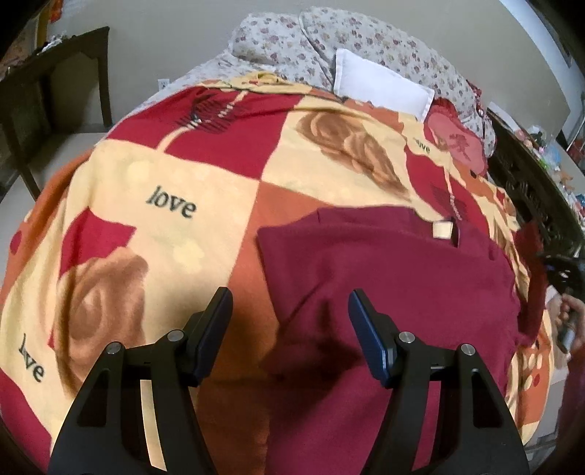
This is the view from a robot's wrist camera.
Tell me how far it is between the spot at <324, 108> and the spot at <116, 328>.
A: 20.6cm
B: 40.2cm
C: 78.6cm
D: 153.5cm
B
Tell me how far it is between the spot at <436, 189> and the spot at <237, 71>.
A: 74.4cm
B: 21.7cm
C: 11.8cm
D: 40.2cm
A
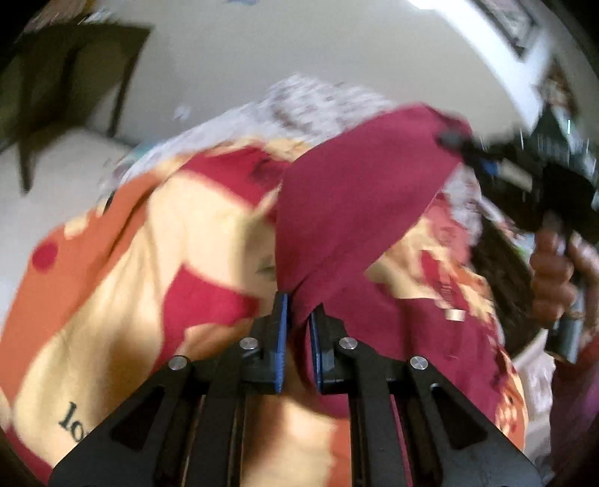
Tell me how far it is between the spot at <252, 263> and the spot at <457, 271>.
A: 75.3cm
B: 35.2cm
A
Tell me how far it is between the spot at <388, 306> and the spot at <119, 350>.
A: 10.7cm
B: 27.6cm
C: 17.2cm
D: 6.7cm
B
